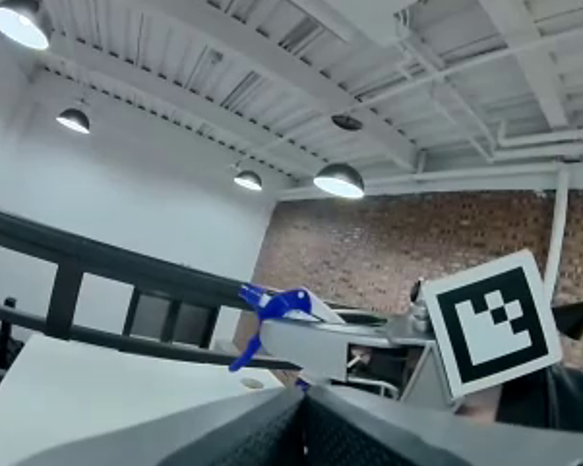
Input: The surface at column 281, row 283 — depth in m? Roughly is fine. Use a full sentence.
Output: The surface at column 281, row 283 sits 5.3 m from the camera.
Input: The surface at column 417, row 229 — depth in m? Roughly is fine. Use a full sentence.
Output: The surface at column 417, row 229 sits 3.5 m from the camera.
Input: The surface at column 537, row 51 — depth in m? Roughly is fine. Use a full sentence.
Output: The surface at column 537, row 51 sits 1.4 m from the camera.
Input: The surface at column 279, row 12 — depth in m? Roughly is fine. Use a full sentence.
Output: The surface at column 279, row 12 sits 2.2 m from the camera.
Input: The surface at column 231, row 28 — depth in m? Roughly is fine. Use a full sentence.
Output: The surface at column 231, row 28 sits 2.3 m from the camera.
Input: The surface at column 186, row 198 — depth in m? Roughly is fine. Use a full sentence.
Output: The surface at column 186, row 198 sits 5.6 m from the camera.
